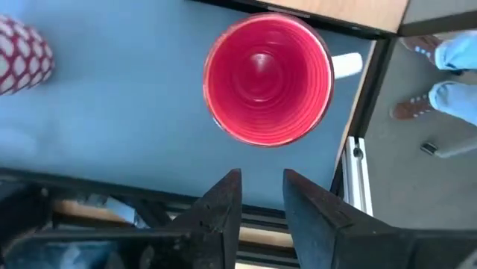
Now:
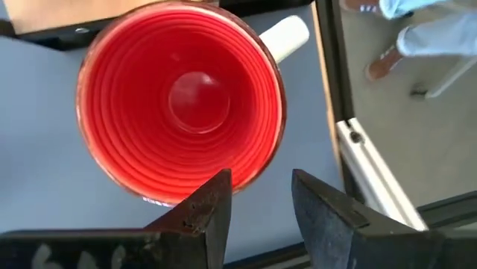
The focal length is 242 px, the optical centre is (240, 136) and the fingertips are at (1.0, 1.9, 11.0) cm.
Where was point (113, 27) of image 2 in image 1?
[254, 19]
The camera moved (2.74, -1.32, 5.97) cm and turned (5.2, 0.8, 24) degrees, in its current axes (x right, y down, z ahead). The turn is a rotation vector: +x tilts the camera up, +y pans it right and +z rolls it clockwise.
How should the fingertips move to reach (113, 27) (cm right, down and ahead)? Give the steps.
Match in image 1: (254, 19)
Lens distortion: small
Without the rotation = (254, 19) rotated by (-5.2, -0.8, -24) degrees = (208, 49)
Shift in x = 208 - 113 = 95 px
Pixels from centre = 208 - 240 = -32 px
Depth = (focal length * move right - pixels from centre * move ahead) / shift = (242 * 2.74 - (-32) * 5.97) / 95 = (663.08 - (-191.04)) / 95 = 854.12 / 95 = 9.0 cm
Right of the camera = (x - centre x) * depth / focal length = (113 - 240) * 9.0 / 242 = -4.7 cm
Down from the camera = (y - centre y) * depth / focal length = (27 - 136) * 9.0 / 242 = -4.1 cm
Offset = (right, down, depth) - fingertips = (-4.7, -4.1, 9.0) - (1.0, 1.9, 11.0) = (-5.7, -6.0, -2.0) cm
Between the fingers? no
